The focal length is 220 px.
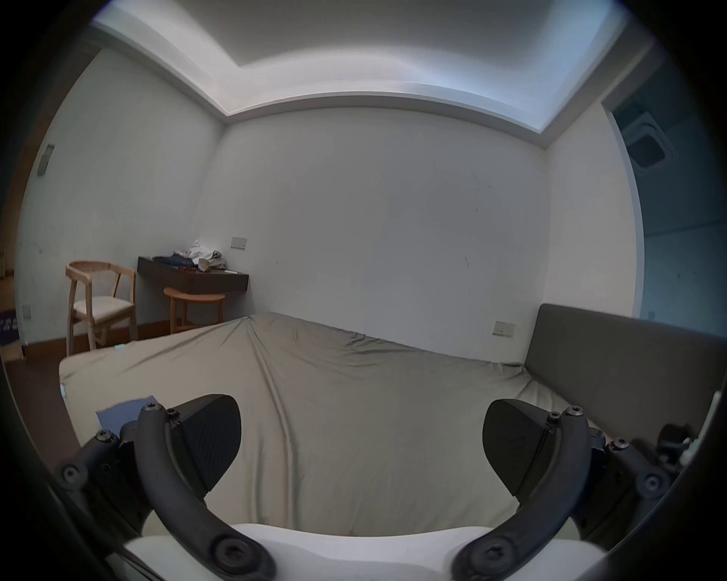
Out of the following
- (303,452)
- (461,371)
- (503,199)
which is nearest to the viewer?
(303,452)

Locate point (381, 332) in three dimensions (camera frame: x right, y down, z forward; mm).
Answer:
(123, 288, 1491)

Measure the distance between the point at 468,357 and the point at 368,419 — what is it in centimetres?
109.7

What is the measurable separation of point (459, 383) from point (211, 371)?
1084 millimetres

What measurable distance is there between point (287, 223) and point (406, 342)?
1274mm

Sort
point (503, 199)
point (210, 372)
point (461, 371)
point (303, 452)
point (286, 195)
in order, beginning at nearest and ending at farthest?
point (303, 452) < point (210, 372) < point (461, 371) < point (503, 199) < point (286, 195)

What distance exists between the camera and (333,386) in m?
0.762

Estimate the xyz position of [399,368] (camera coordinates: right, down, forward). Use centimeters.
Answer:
(18.3, 39.3, 104.7)

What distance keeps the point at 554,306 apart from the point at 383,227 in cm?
134.1

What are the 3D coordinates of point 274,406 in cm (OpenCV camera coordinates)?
(-26.7, 34.4, 55.4)

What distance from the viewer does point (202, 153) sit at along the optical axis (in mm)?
1564

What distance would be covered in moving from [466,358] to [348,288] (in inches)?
39.02

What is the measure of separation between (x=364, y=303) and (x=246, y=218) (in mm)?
1268

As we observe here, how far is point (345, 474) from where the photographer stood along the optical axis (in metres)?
0.364

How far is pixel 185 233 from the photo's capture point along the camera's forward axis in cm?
167.9

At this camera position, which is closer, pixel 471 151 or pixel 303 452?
pixel 303 452

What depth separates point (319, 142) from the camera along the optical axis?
1531 mm

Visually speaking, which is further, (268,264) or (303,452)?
(268,264)

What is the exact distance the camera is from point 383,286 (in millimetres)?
1483

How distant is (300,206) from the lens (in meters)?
1.563

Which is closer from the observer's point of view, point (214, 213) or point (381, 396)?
point (381, 396)

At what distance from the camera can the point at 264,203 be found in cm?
161.3

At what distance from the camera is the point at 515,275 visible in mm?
1322
